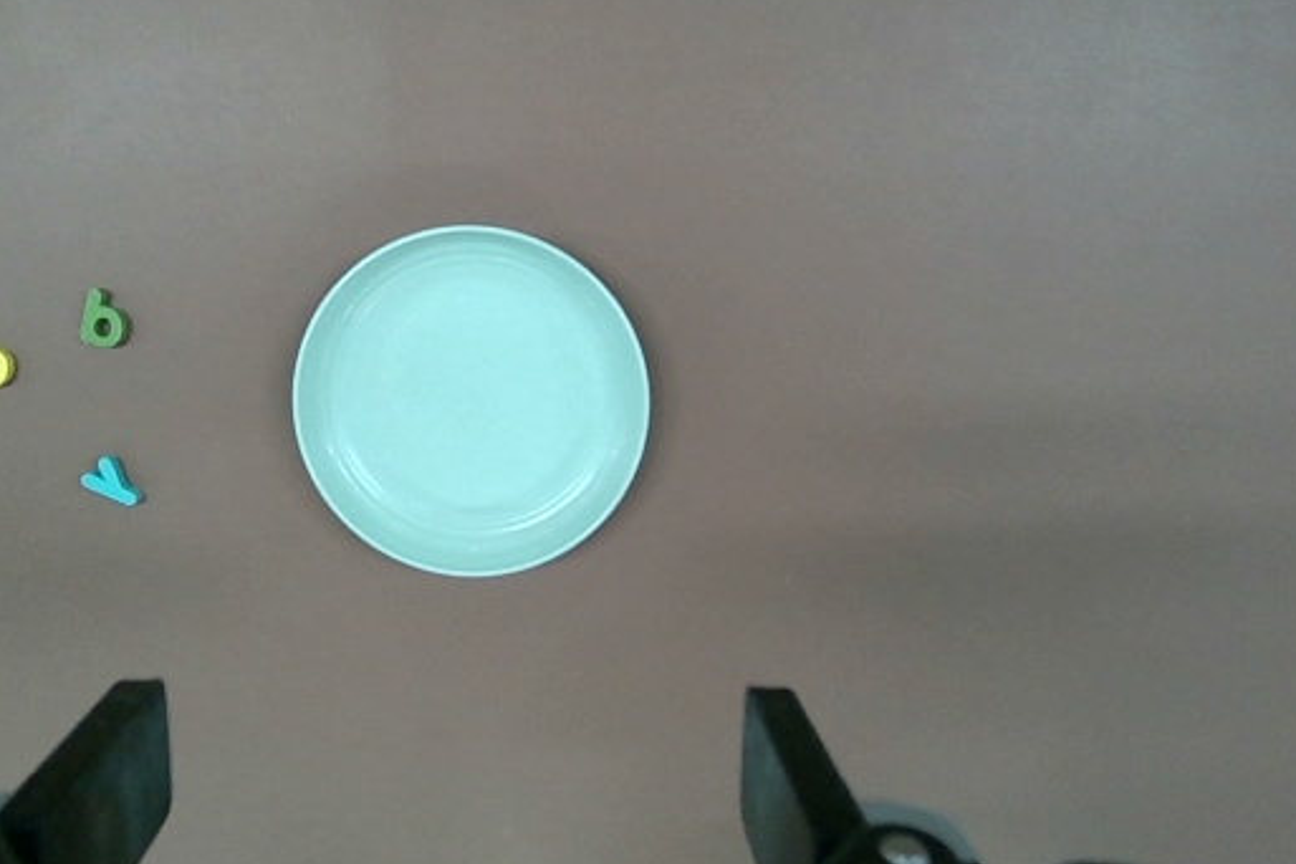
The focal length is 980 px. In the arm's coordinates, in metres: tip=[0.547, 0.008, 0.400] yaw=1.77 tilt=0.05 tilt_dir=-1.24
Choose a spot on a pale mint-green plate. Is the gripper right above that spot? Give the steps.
Pale mint-green plate: pixel (468, 380)
Where the gripper would land: (541, 371)
Error right in the image ≈ -0.041 m
Error up in the image ≈ -0.005 m
Image right, in the arm's axes = (cos(yaw), sin(yaw)) = (cos(1.77), sin(1.77)) = (-0.198, 0.980)
Image up, in the arm's axes = (-sin(yaw), cos(yaw)) = (-0.980, -0.198)
Move = error right × image right + error up × image up = -0.041 × (-0.198, 0.980) + (-0.005) × (-0.980, -0.198) = (0.013, -0.039) m
New position = tip + move = (0.547, 0.008) + (0.013, -0.039) = (0.560, -0.031) m
Distance to move = √(0.013² + (-0.039)²) = 0.041 m
Lined up (within 0.02 m)? 0.041 ≥ 0.02, so no
